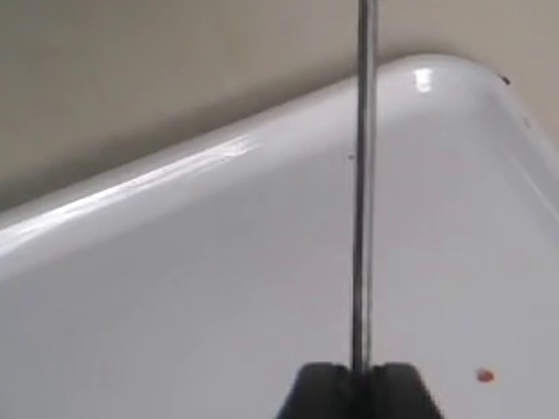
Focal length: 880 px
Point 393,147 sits 12.1 in from the camera.
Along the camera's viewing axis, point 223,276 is 11.3 in out.
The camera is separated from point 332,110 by 12.4 in.
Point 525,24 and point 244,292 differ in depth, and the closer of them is point 244,292.
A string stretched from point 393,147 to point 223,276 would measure 3.0 in.
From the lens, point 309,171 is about 12.1 in away.
